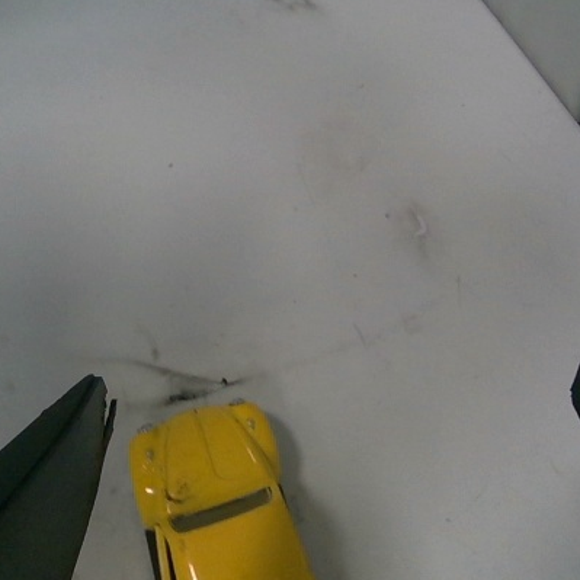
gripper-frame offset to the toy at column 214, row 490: left: 2.3 cm, down: 7.0 cm and forward: 3.1 cm
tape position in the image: not in view
